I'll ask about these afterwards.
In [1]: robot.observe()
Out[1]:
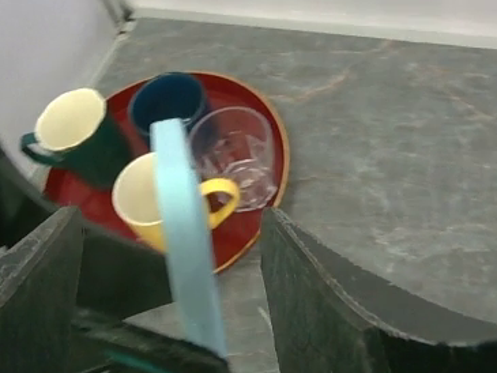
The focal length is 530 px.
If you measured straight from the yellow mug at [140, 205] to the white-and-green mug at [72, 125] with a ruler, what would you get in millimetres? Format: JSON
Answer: {"estimate_mm": 135}
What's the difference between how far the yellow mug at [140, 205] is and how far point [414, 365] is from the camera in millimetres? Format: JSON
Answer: {"estimate_mm": 435}
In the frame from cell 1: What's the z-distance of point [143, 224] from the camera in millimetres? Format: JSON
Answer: {"estimate_mm": 480}
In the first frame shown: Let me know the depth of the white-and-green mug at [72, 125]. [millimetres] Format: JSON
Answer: {"estimate_mm": 554}
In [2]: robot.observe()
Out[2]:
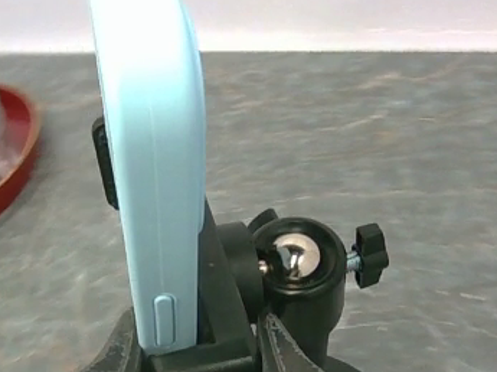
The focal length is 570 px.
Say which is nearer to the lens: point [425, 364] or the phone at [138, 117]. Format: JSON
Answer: {"estimate": "phone at [138, 117]"}
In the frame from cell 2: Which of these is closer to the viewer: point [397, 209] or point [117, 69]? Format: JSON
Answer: {"estimate": "point [117, 69]"}
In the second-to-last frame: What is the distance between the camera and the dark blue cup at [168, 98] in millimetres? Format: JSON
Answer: {"estimate_mm": 602}
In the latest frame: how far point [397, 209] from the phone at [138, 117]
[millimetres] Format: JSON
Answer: {"estimate_mm": 357}
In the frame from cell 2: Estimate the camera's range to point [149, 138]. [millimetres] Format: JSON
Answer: {"estimate_mm": 76}
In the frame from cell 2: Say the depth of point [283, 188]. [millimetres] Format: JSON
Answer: {"estimate_mm": 448}
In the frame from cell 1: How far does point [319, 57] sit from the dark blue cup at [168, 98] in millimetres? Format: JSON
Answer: {"estimate_mm": 207}
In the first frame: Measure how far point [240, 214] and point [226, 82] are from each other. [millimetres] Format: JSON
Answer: {"estimate_mm": 176}
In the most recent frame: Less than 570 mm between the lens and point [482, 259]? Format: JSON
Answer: {"estimate": true}
